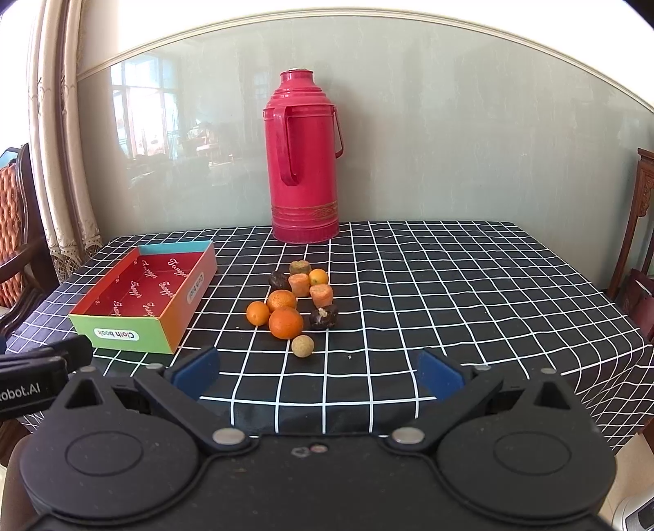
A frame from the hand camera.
Point to the box, then give the depth in inches. Answer: (122, 333), 12 in
I want to know how far point (120, 170) is from the camera. Give it in inches. Roughly is fine. Just the number. Answer: 27
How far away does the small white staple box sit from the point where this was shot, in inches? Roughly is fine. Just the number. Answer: Small white staple box not found
Give the pixel coordinates of a red flask. Answer: (305, 163)
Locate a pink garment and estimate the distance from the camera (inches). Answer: Not visible
